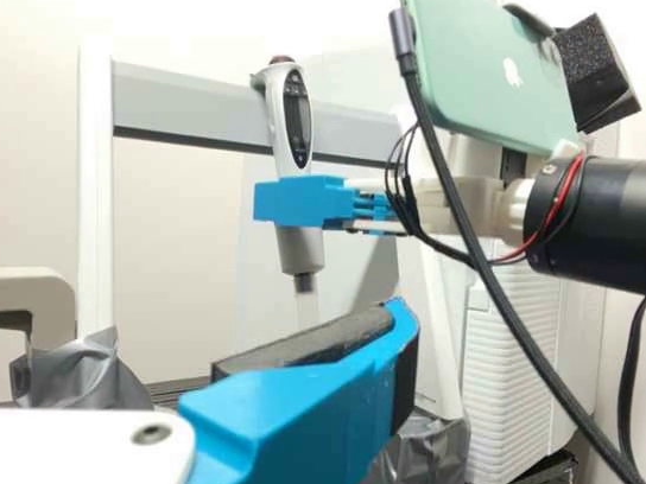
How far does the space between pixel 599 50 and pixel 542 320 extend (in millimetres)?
251

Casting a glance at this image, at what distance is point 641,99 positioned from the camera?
2.116 ft

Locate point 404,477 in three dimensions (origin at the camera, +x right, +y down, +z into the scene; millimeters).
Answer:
(64, 185, 406)

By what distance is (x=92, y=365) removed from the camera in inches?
12.18

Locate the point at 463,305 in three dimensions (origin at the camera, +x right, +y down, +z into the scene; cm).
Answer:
(12.9, 5.8, 47.2)

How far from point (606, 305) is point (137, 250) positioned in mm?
729

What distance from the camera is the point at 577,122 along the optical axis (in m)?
0.45

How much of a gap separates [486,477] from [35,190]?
2.497 ft

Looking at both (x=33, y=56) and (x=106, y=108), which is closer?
(x=106, y=108)

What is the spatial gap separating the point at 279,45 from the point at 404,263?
27.22 inches

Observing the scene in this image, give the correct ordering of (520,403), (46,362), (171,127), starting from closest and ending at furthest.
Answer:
(46,362) → (171,127) → (520,403)

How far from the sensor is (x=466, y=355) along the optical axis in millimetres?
473

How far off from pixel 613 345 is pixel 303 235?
1.685 ft

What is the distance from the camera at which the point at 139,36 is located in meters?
0.90

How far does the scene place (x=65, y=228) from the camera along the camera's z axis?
2.804 ft

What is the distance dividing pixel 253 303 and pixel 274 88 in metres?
0.35

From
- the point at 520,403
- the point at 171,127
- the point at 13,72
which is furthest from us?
the point at 13,72

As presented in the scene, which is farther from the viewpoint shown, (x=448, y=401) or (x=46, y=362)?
(x=448, y=401)

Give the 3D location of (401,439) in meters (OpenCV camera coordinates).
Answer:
(0.061, 0.154, 0.402)

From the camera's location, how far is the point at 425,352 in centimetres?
44.7

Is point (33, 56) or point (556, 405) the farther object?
point (33, 56)

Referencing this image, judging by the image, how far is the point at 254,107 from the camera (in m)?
0.41

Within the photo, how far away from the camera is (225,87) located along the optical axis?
0.40 m
